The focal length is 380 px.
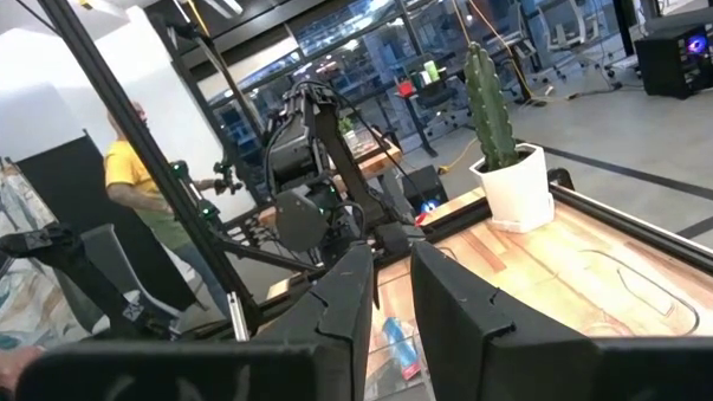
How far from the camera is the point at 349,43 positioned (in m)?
4.674

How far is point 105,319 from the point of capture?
5.624ft

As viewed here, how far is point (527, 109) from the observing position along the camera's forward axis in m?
4.275

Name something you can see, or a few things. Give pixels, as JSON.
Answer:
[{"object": "person", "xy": [134, 181]}]

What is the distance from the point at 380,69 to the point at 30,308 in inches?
158.37

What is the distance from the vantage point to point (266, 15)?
15.223ft

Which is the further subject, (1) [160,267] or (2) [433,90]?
(2) [433,90]

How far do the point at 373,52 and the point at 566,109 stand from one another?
2303mm

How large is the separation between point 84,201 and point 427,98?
344.7 cm

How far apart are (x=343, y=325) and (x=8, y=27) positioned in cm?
446.1

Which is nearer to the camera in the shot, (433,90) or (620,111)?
(620,111)

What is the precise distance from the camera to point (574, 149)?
291.8 centimetres

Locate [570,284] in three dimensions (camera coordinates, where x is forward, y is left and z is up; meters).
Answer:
(0.581, -0.327, -0.128)

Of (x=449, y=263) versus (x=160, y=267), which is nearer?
(x=449, y=263)

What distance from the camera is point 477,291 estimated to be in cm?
7.5

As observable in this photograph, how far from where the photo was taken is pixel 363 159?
201.0 centimetres

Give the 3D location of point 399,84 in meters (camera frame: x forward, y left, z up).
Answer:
(4.263, -0.477, 1.293)

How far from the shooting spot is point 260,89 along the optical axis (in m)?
4.831
